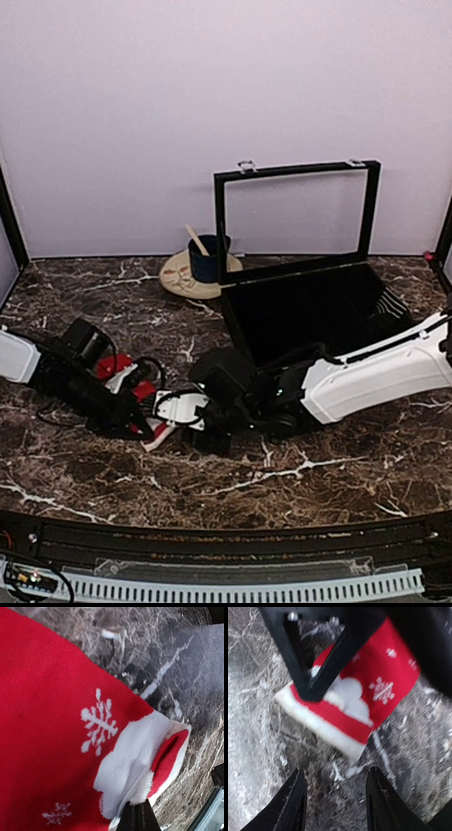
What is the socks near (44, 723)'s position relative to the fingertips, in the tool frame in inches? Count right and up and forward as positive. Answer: [-1.3, +2.5, -0.7]
